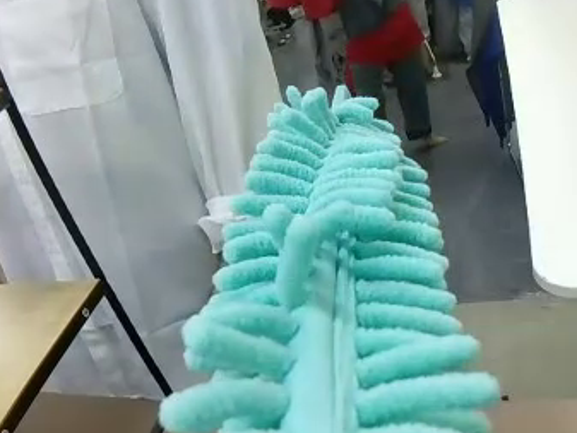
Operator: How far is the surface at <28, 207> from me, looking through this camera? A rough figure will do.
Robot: Roughly 70 centimeters.
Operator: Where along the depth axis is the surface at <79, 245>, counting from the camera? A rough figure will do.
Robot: 49 centimeters, roughly.
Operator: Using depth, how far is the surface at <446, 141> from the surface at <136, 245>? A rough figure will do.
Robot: Roughly 217 centimeters in a straight line.
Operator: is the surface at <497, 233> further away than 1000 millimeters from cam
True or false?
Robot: true
